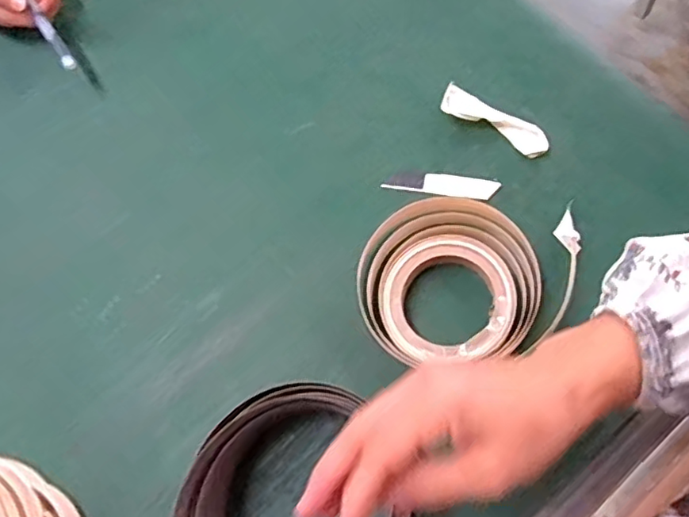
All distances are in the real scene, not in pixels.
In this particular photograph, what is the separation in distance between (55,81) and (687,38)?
1776 mm

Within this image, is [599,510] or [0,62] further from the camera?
[0,62]

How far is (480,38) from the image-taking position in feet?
1.863

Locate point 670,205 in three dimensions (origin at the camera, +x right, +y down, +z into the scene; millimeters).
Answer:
(284, -45, 470)

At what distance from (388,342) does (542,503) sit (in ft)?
0.522

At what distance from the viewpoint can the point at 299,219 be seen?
0.554m

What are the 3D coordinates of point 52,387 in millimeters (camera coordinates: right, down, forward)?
(-225, 97, 524)

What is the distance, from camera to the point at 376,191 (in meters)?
0.545

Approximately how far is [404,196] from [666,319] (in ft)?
0.921

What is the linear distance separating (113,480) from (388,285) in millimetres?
248

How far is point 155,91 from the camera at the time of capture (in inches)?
24.72

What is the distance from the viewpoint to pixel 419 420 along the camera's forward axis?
288mm

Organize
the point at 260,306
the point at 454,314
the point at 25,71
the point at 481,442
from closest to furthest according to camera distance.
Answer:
1. the point at 481,442
2. the point at 454,314
3. the point at 260,306
4. the point at 25,71

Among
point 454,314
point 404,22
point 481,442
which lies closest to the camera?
point 481,442

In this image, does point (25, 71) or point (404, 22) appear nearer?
point (404, 22)

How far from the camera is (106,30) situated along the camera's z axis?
2.193 ft

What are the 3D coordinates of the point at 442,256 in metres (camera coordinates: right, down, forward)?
(0.083, -0.003, 0.484)

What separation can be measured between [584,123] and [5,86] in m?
0.589

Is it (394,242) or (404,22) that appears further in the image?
(404,22)

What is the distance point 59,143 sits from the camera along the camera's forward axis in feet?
2.008

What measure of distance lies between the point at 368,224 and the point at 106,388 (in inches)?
9.71

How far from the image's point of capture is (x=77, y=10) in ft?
2.236

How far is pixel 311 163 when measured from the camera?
22.23 inches
